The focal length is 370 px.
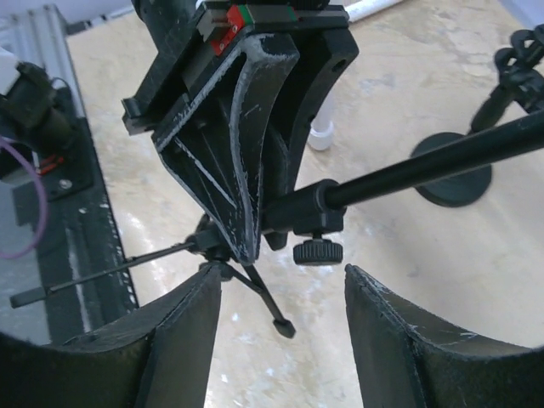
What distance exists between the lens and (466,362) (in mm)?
49

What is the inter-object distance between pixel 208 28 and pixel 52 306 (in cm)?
48.2

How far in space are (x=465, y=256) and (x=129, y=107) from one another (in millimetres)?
429

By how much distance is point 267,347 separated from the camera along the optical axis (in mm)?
441

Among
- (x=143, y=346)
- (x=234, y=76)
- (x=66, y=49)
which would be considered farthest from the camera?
(x=66, y=49)

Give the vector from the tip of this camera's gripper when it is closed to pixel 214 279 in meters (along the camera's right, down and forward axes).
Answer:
(-0.025, -0.001, -0.012)

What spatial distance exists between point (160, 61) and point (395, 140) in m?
0.43

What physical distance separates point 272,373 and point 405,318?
0.38 meters

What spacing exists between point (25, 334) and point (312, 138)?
44.9 cm

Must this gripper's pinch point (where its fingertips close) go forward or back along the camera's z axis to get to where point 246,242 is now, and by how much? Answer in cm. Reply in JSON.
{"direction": "forward", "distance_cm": 5.0}

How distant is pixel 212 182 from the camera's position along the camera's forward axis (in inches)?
7.58

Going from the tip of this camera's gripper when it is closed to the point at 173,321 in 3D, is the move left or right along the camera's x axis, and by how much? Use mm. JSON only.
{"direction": "left", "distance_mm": 27}

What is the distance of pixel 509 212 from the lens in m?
0.47

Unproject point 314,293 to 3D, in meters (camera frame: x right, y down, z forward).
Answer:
(0.054, 0.112, 0.458)

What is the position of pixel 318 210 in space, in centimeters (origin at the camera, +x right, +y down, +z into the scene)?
(2.0, 0.3, 15.4)

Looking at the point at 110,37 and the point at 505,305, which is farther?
the point at 110,37

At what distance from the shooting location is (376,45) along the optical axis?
1.958 ft

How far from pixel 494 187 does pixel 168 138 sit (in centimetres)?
46.0

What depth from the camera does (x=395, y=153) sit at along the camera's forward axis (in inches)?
20.44

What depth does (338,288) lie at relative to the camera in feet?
1.50

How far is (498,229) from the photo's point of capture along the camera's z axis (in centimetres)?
46.1

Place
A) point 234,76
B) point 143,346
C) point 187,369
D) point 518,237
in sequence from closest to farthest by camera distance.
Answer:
1. point 143,346
2. point 187,369
3. point 234,76
4. point 518,237

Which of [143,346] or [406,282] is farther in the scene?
[406,282]

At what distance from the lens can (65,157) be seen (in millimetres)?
567

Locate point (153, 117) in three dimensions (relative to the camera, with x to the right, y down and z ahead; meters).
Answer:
(-0.059, -0.043, 0.186)

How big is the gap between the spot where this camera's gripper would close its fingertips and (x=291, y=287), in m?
0.33
